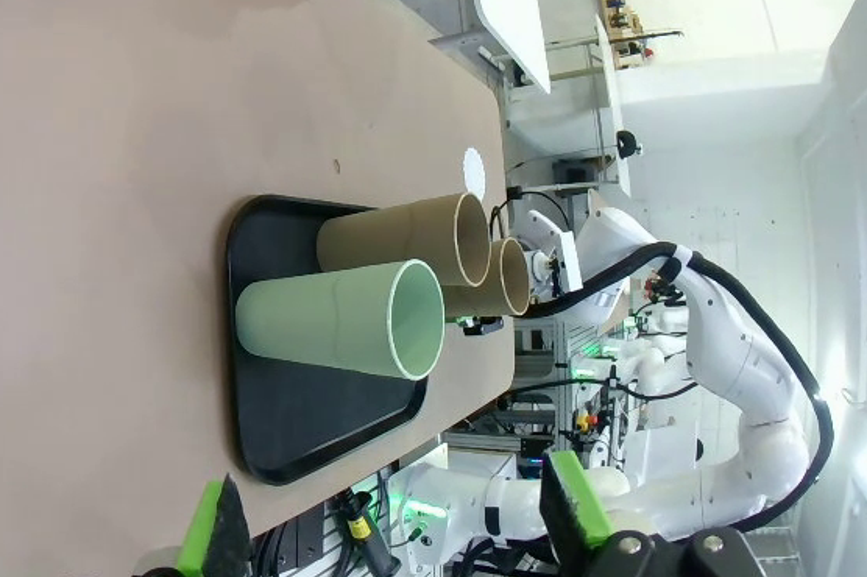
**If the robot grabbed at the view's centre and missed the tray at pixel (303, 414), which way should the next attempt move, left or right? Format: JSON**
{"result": "left"}

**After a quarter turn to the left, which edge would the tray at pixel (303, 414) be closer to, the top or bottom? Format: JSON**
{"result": "bottom"}

